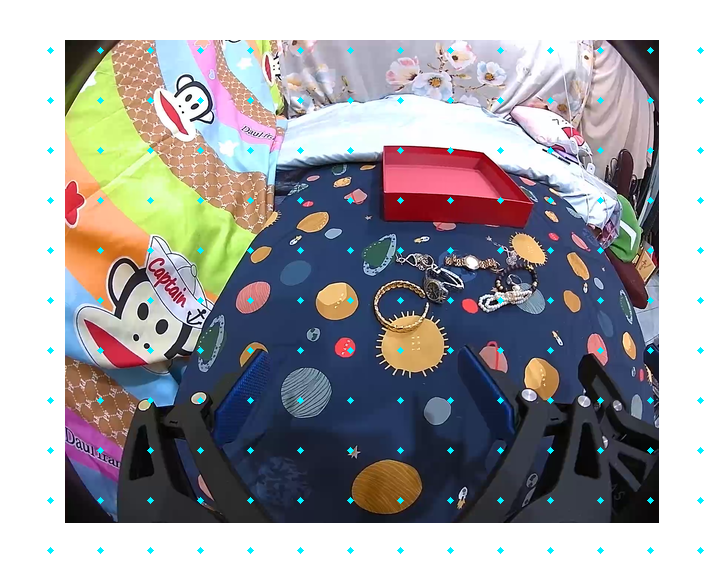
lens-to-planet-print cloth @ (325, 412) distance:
17 centimetres
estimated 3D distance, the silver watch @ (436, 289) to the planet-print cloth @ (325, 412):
16 centimetres
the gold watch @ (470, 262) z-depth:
26 centimetres
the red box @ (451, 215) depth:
31 centimetres
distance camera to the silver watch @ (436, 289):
23 centimetres
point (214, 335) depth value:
22 centimetres
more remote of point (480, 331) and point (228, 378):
Point (480, 331)
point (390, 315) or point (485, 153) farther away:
Point (485, 153)
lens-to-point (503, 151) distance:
49 centimetres
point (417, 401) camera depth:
17 centimetres
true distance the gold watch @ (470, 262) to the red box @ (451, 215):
9 centimetres
